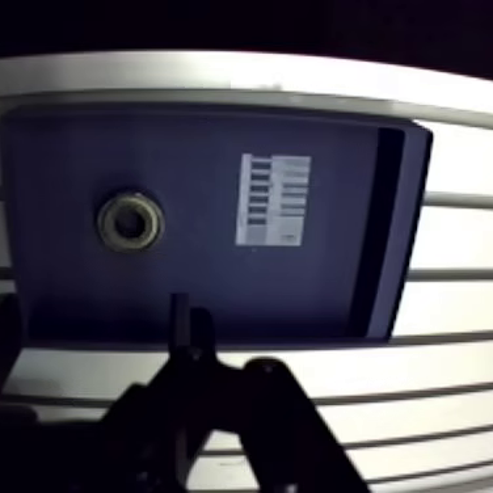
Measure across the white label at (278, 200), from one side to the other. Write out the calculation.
Real size ≈ 3.6 cm
Opposite edges: (239, 199), (306, 202)
Size in pixels = √((306 − 239)² + (202 − 199)²) = 67 px
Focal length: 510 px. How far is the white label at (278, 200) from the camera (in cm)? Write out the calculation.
Depth = focal length × real size ÷ size in pixels = 510 × 3.6 ÷ 67 = 27.4 cm
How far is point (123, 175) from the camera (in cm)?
25.3
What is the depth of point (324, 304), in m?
0.287
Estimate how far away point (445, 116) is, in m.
0.246
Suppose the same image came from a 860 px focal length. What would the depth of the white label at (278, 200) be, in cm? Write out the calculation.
Depth = focal length × real size ÷ size in pixels = 860 × 3.6 ÷ 67 = 46.2 cm
